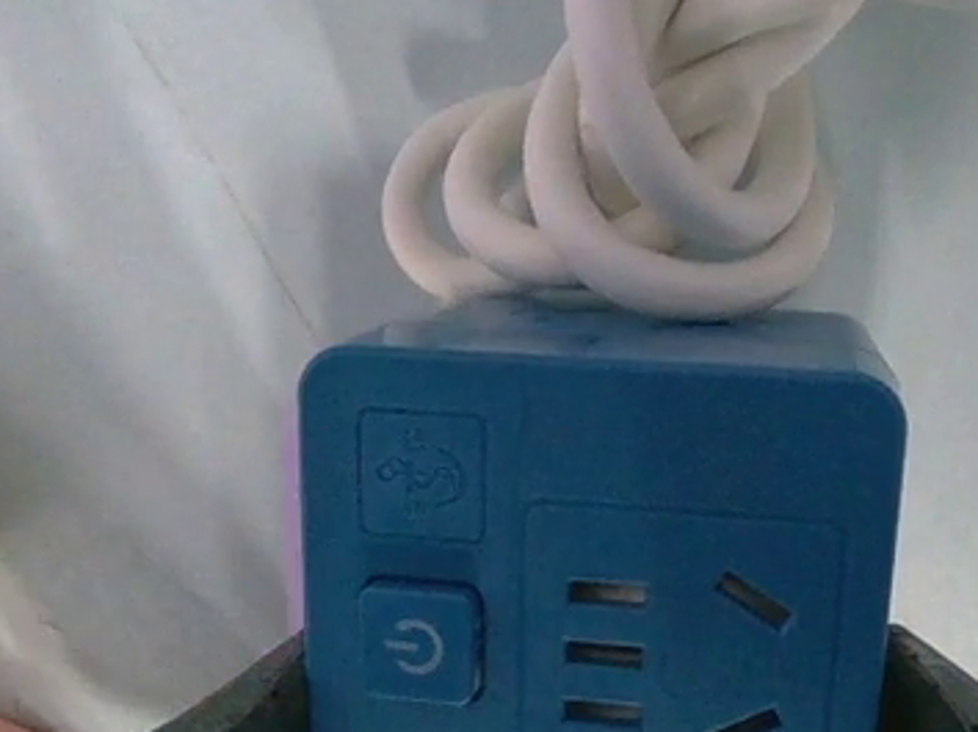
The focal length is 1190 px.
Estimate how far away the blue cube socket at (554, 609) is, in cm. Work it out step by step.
Actual span: about 5.6 cm
Endpoints: (308, 598), (885, 625)
Span in pixels = sqrt((885 - 308)^2 + (625 - 598)^2) = 578 px
Depth = focal length * actual span / span in pixels = 1190 * 5.6 / 578 = 11.5 cm
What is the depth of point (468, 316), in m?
0.14
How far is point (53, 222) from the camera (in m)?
0.23
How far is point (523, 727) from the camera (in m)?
0.12
